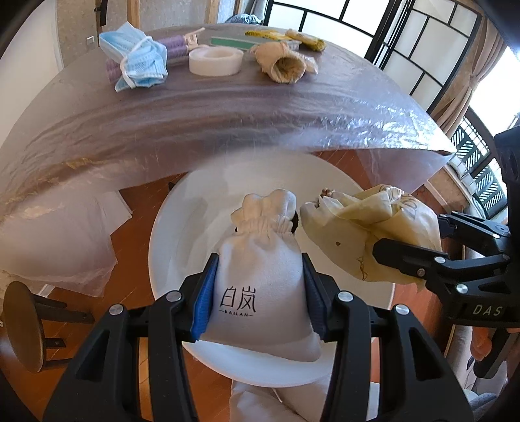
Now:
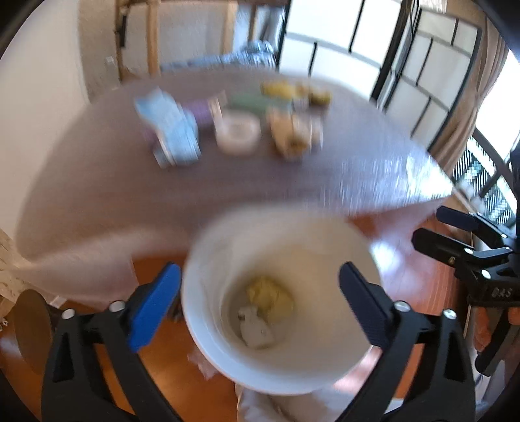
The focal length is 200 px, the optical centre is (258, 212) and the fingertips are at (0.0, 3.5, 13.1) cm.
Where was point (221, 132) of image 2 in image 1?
[195, 56]
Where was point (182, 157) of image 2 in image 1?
[143, 75]
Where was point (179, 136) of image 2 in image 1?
[142, 56]
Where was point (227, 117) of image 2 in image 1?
[204, 46]
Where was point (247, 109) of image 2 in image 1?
[229, 46]
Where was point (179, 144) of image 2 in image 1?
[141, 63]
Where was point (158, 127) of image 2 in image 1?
[119, 52]
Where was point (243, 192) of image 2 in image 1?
[218, 107]
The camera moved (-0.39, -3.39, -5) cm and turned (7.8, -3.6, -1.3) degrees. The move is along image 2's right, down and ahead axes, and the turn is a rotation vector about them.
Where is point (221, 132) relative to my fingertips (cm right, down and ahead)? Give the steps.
Same point in image 1: (195, 56)
Lens distortion: too large to triangulate
Depth ~ 19.5 cm
Right of the camera ~ -3.9 cm
Down from the camera ~ -8.4 cm
From the fingertips = (right, down, depth) - fingertips = (-3.9, -8.4, 19.5) - (0.0, 3.5, 13.1) = (-3.9, -11.9, 6.4) cm
Is that point where the fingertips would close? no
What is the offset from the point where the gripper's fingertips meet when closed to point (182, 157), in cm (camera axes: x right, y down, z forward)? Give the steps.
Same point in image 1: (143, 75)
Lens distortion: too large to triangulate
Depth ~ 17.2 cm
Right of the camera ~ -7.1 cm
Down from the camera ~ -5.2 cm
From the fingertips = (right, down, depth) - fingertips = (-7.1, -5.2, 17.2) - (0.0, 3.5, 13.1) = (-7.1, -8.7, 4.1) cm
Is that point where the fingertips would close? no
